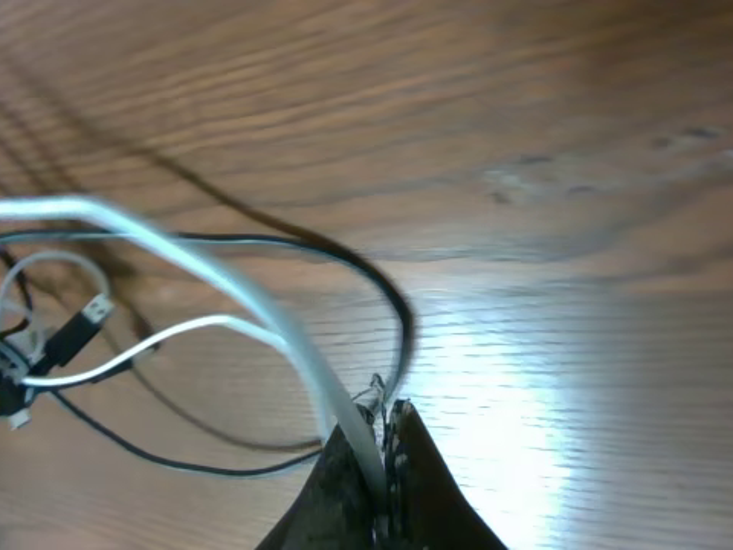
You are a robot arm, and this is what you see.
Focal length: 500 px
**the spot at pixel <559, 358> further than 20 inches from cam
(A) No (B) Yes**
A

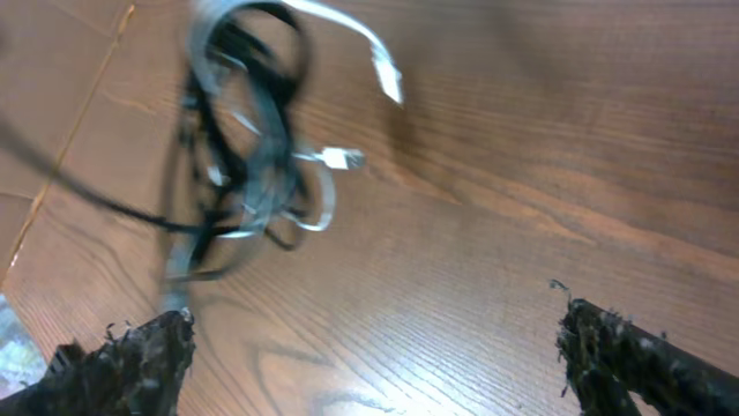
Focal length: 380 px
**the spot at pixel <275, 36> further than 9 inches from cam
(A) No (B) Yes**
B

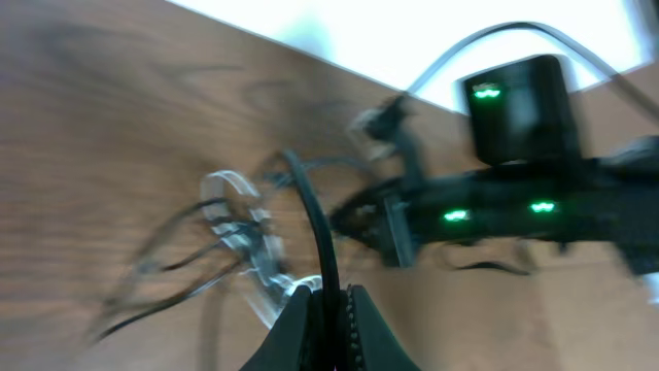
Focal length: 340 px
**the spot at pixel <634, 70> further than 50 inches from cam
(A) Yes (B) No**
B

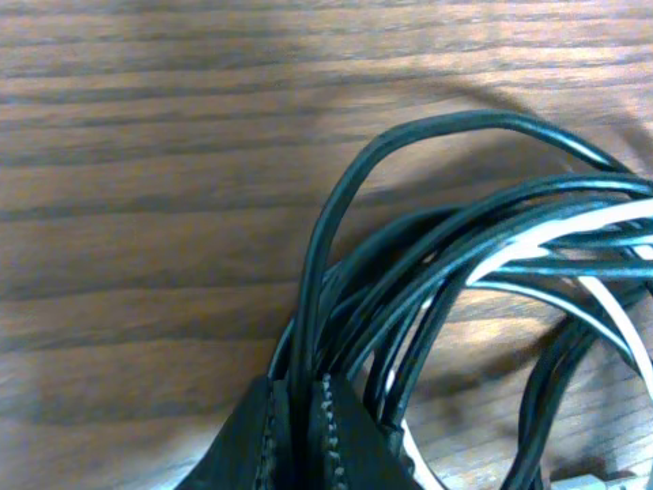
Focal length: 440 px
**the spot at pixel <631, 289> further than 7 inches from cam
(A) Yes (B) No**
B

